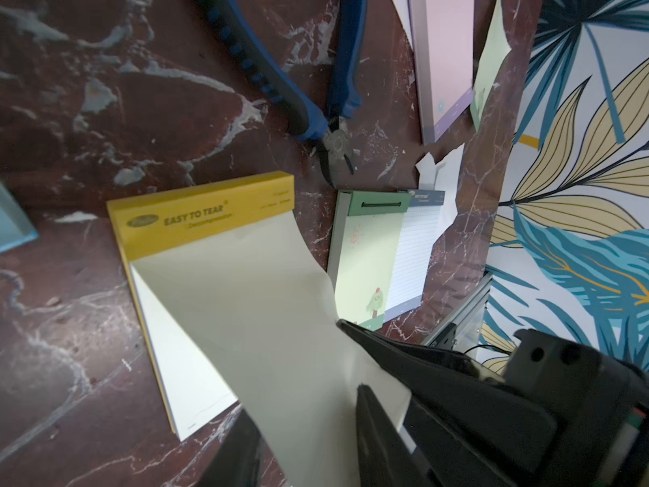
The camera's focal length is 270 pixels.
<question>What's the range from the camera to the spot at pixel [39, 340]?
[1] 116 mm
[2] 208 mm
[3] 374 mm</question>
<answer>1</answer>
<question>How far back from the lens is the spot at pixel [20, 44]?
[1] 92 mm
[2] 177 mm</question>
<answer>1</answer>
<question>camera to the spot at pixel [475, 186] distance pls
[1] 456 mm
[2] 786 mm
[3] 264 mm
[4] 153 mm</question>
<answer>1</answer>
